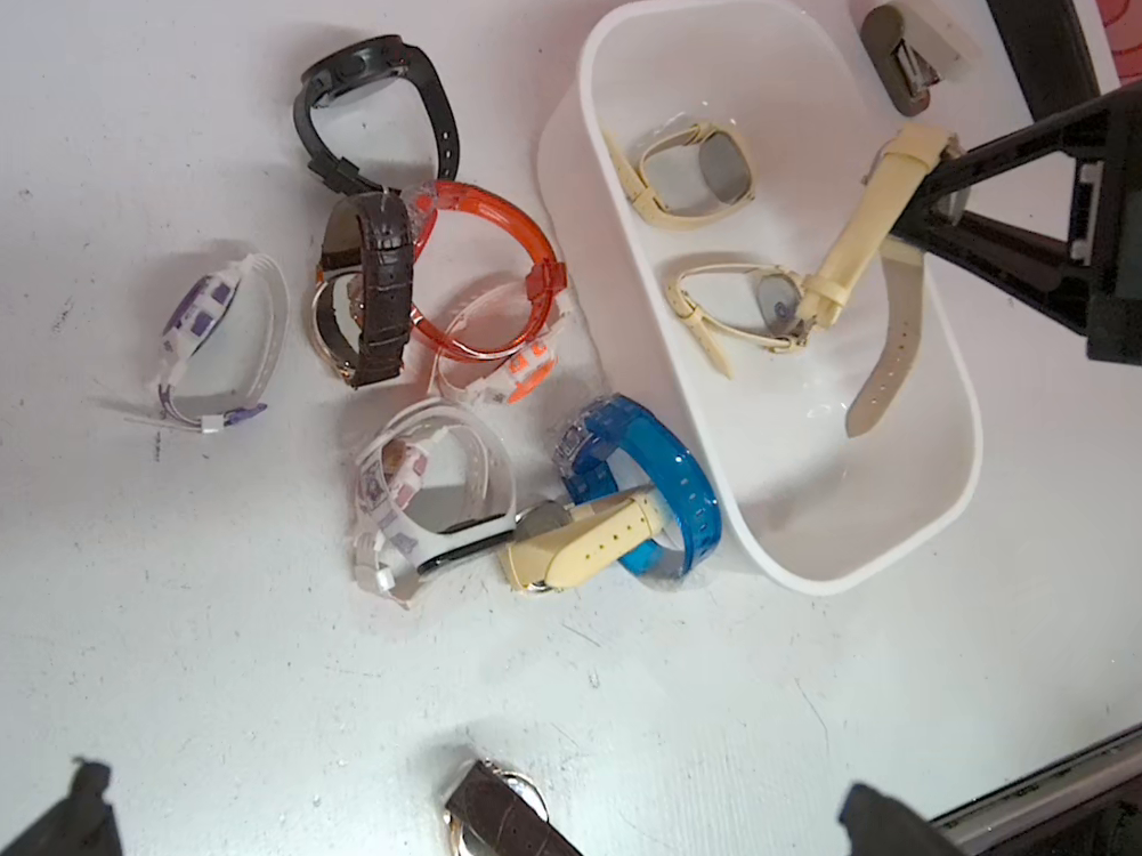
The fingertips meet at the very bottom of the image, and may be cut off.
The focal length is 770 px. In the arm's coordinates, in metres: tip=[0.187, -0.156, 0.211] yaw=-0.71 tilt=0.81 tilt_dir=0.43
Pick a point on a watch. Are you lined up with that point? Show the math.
Watch: at (365, 236)
Going straight down, the gripper lands at: (247, 700)
Gap right in the image ≈ 0.021 m
Gap up in the image ≈ 0.142 m
Image right, in the arm's axes = (cos(yaw), sin(yaw)) = (cos(-0.71), sin(-0.71)) = (0.758, -0.652)
Image up, in the arm's axes = (-sin(yaw), cos(yaw)) = (0.652, 0.758)
Move = gap right × image right + gap up × image up = 0.021 × (0.758, -0.652) + 0.142 × (0.652, 0.758) = (0.109, 0.094) m
Target = tip + move = (0.187, -0.156) + (0.109, 0.094) = (0.296, -0.062) m
Distance to move = √(0.109² + 0.094²) = 0.144 m
Lined up (within 0.02 m)? 0.144 ≥ 0.02, so no
